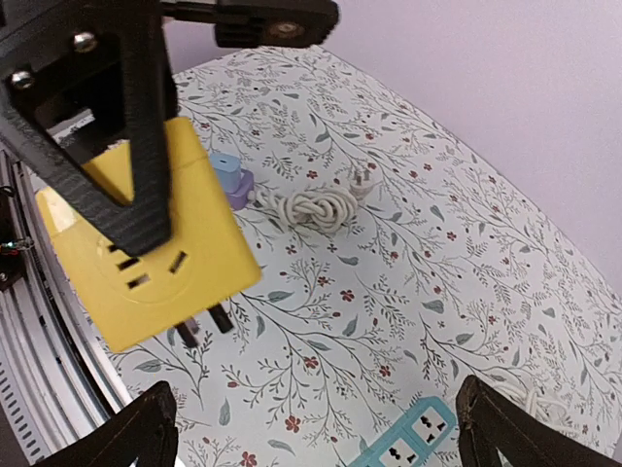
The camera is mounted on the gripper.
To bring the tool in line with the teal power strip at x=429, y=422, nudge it right.
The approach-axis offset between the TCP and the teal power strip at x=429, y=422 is 13 centimeters.
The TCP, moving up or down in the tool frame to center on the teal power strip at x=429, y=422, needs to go 23 centimeters down.
